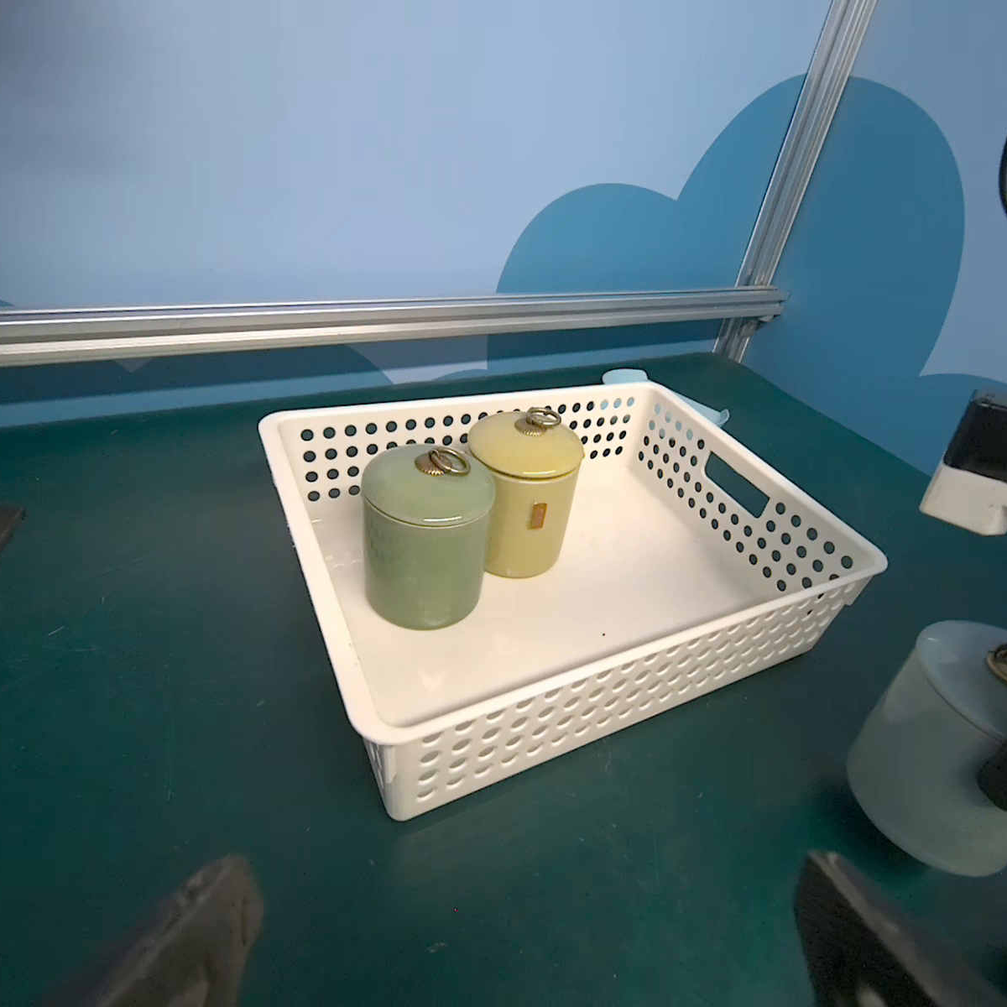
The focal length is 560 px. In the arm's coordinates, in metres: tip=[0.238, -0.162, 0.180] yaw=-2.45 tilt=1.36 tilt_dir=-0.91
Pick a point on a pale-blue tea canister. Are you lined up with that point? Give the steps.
Pale-blue tea canister: at (937, 749)
Spot straight below the gripper: below the picture
Offset right in the picture: about 0.192 m
Offset up in the picture: about 0.095 m
Picture right, in the arm's axes = (cos(yaw), sin(yaw)) = (cos(-2.45), sin(-2.45)) = (-0.770, -0.638)
Picture up, in the arm's axes = (-sin(yaw), cos(yaw)) = (0.638, -0.770)
Move = offset right * picture right + offset up * picture up = 0.192 * (-0.770, -0.638) + 0.095 * (0.638, -0.770) = (-0.087, -0.196) m
New position = tip + move = (0.238, -0.162) + (-0.087, -0.196) = (0.151, -0.358) m
Distance to move = sqrt((-0.087)^2 + (-0.196)^2) = 0.214 m
Lined up (within 0.02 m)? 0.214 >= 0.02, so no
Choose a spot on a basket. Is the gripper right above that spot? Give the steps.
Basket: at (561, 732)
Spot straight below the gripper: below the picture
Offset right in the picture: about 0.039 m
Offset up in the picture: about 0.125 m
Picture right, in the arm's axes = (cos(yaw), sin(yaw)) = (cos(-2.45), sin(-2.45)) = (-0.770, -0.638)
Picture up, in the arm's axes = (-sin(yaw), cos(yaw)) = (0.638, -0.770)
Move = offset right * picture right + offset up * picture up = 0.039 * (-0.770, -0.638) + 0.125 * (0.638, -0.770) = (0.050, -0.121) m
New position = tip + move = (0.238, -0.162) + (0.050, -0.121) = (0.288, -0.283) m
Distance to move = sqrt(0.050^2 + (-0.121)^2) = 0.131 m
Lined up (within 0.02 m)? 0.131 >= 0.02, so no
